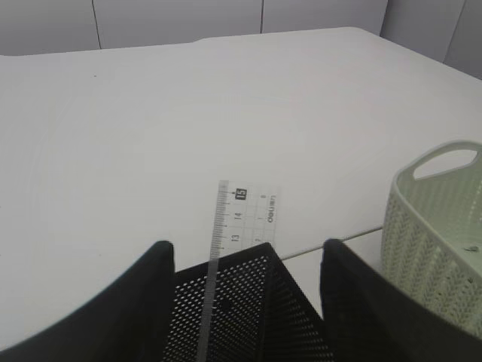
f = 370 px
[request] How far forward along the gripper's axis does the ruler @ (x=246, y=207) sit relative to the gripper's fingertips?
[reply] 49 mm
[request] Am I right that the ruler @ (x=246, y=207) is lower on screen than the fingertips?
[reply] no
